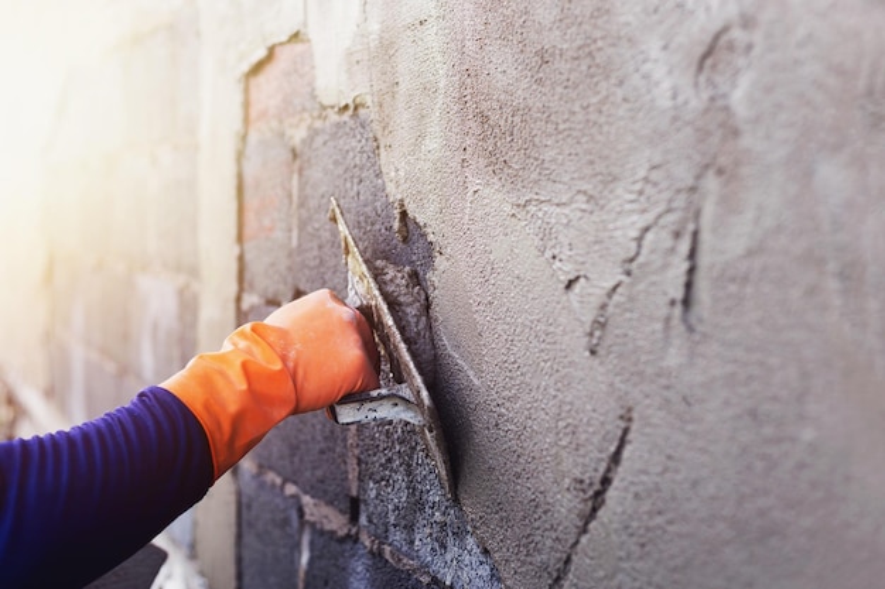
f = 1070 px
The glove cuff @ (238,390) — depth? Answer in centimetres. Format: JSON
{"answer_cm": 81.0}
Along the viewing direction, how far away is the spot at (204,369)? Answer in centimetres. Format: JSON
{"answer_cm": 82.2}
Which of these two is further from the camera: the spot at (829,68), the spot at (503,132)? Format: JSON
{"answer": "spot at (503,132)"}
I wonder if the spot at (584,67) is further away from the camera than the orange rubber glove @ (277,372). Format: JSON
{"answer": false}
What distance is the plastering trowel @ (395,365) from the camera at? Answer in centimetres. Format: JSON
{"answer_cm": 85.8}
